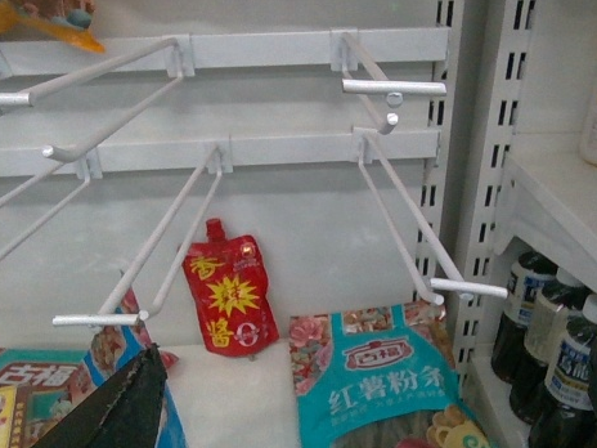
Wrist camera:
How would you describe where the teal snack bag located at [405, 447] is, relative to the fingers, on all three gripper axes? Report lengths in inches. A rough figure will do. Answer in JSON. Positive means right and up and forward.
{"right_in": 3, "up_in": -13, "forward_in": 9}

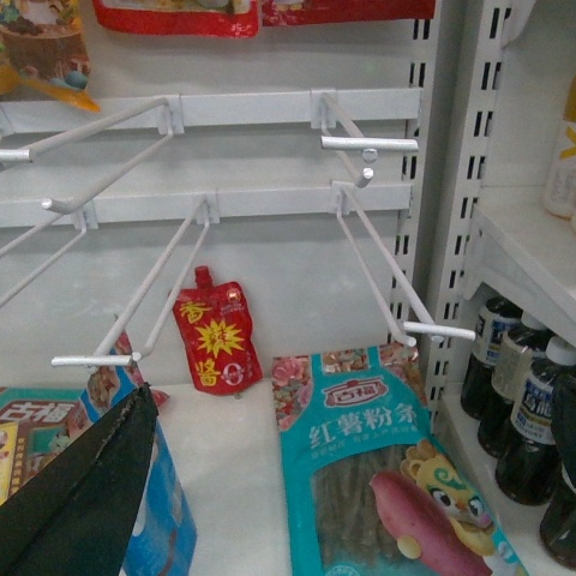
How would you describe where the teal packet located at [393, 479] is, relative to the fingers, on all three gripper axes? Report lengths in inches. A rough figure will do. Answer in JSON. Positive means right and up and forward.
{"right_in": 3, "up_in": -13, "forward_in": 9}

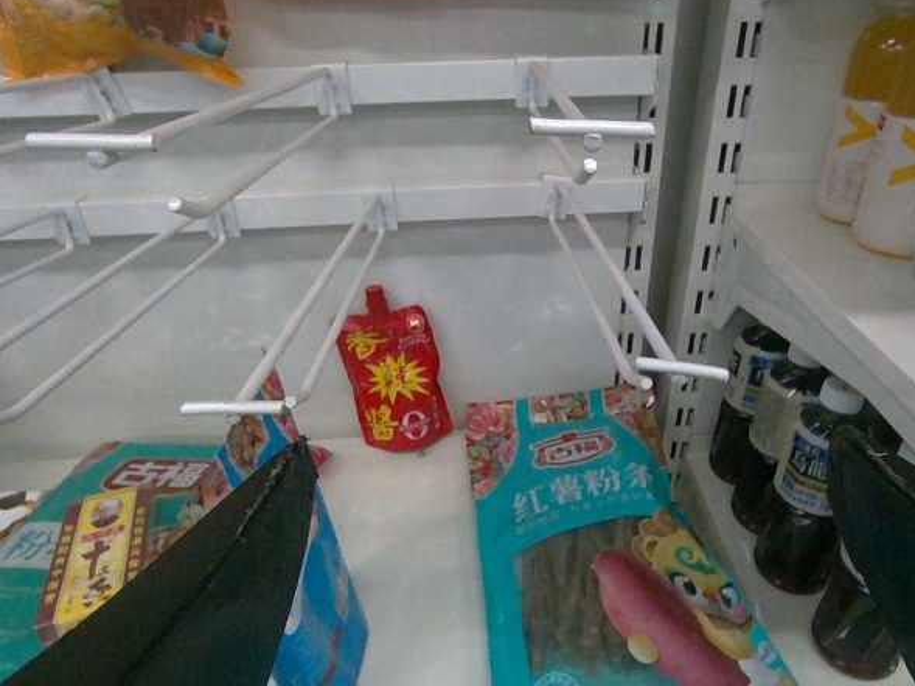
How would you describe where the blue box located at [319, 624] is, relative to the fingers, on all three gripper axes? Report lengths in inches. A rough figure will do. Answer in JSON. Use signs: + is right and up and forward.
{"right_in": -5, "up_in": -12, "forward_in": 7}

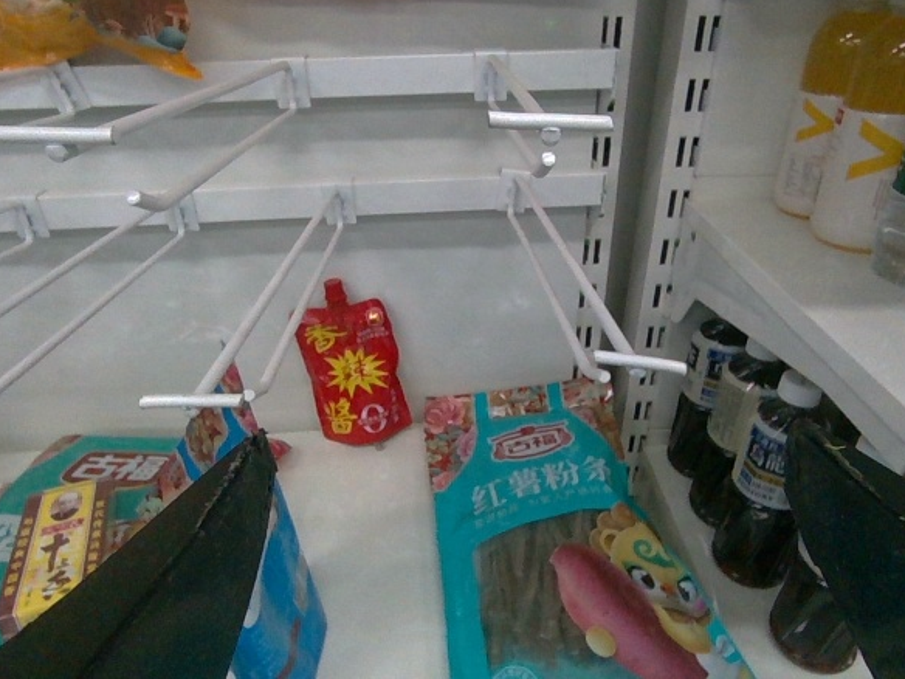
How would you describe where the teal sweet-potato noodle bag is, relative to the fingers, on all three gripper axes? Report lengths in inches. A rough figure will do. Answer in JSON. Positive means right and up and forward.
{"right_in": 2, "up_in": -13, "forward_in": 9}

